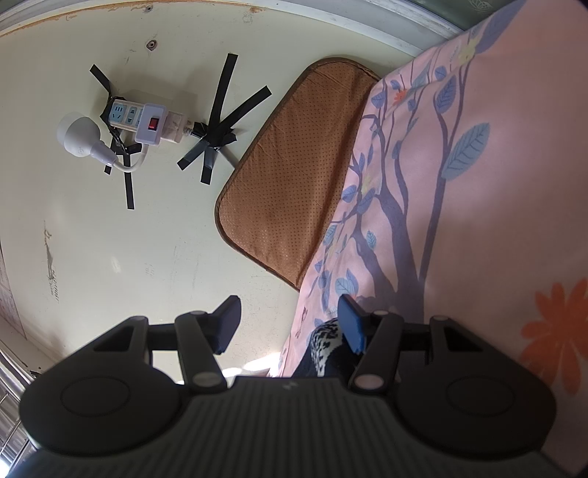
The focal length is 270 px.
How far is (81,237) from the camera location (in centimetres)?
47.6

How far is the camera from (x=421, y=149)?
0.497ft

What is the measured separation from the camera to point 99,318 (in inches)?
21.46

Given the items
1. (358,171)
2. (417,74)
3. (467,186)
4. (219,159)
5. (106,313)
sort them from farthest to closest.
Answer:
(106,313) > (219,159) > (358,171) > (417,74) > (467,186)

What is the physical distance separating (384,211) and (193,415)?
17.0 cm

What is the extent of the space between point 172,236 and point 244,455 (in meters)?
0.466

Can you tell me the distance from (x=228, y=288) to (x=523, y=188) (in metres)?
0.481

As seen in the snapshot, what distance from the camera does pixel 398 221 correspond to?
161mm

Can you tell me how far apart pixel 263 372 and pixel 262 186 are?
1.410 ft

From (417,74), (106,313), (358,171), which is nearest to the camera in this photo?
(417,74)

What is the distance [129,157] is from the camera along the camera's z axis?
41.1 centimetres

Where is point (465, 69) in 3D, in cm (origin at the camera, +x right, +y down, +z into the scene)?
(9.8, -9.8, 10.8)

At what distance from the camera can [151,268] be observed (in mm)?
483

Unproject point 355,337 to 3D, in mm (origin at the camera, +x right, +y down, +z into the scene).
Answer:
(25, 35, 97)

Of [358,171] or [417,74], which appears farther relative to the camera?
[358,171]

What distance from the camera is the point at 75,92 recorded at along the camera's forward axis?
0.363 meters

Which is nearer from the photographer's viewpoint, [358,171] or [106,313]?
[358,171]

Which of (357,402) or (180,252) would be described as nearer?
(357,402)

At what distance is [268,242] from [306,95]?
0.735 feet

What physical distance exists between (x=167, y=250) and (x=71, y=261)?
0.969 feet

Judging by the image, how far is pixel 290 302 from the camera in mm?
513

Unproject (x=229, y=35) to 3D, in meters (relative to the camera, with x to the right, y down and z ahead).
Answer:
(-0.098, -0.336, 0.347)

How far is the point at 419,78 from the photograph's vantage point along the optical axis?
0.188m
